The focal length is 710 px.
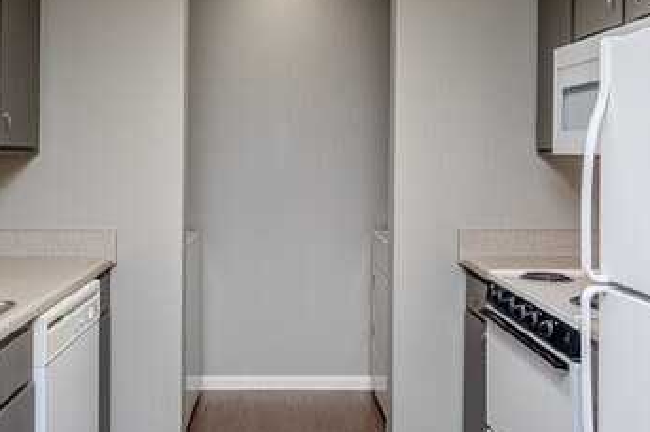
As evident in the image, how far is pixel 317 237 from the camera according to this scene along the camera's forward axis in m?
4.25

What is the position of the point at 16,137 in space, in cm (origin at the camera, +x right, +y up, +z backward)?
(-123, 32, -280)

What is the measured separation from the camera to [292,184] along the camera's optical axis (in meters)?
4.23

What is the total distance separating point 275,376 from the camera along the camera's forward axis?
430 centimetres

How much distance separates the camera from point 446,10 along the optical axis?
3.12 m

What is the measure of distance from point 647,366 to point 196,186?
10.2 ft

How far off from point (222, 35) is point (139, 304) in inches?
68.8

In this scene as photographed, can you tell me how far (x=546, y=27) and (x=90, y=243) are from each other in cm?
220

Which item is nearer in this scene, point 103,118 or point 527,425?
point 527,425

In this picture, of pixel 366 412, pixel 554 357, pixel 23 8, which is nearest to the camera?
pixel 554 357

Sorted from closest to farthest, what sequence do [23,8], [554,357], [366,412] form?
[554,357] → [23,8] → [366,412]

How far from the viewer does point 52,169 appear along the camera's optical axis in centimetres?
311

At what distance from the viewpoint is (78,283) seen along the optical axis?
2615 millimetres

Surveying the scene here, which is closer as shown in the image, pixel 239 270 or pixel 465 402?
pixel 465 402

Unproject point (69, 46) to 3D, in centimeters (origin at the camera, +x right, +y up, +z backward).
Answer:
(-113, 75, -307)

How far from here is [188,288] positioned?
361 cm

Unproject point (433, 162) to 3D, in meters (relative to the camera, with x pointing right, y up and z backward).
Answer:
(0.48, 0.24, -3.17)

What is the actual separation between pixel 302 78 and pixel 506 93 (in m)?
1.40

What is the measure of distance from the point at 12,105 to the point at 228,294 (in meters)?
1.88

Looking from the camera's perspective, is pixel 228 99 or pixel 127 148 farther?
pixel 228 99

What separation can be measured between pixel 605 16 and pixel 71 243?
7.73ft

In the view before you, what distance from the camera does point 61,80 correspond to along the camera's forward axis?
3080mm

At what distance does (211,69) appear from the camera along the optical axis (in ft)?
13.5
